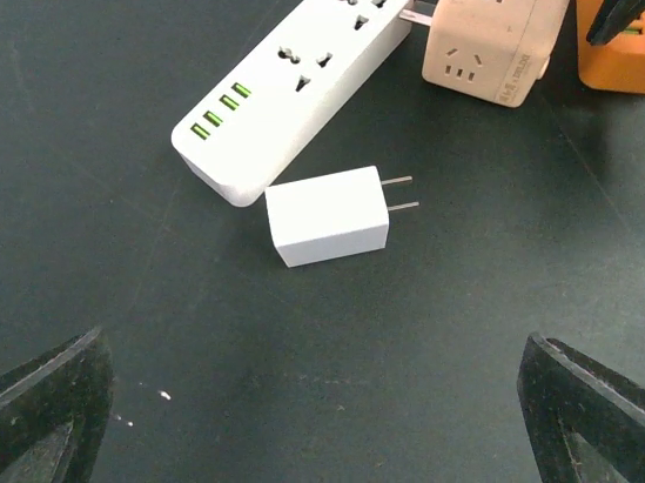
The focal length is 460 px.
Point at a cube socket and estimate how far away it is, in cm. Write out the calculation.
Position in the image: (496, 25)
Opposite edges: (437, 3), (554, 41)
Size in pixels = √((554 − 437)² + (41 − 3)²) = 123 px
Actual size ≈ 5.7 cm
Distance from the camera = focal length × actual size ÷ size in pixels = 460 × 5.7 ÷ 123 = 21.3 cm
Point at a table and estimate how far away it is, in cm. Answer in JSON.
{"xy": [55, 154], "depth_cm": 27.8}
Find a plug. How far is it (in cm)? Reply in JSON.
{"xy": [328, 222], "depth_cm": 19.7}
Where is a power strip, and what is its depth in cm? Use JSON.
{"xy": [290, 95], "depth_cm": 24.1}
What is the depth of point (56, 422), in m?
0.08
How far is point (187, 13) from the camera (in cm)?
30.7
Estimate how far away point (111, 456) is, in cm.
21.7
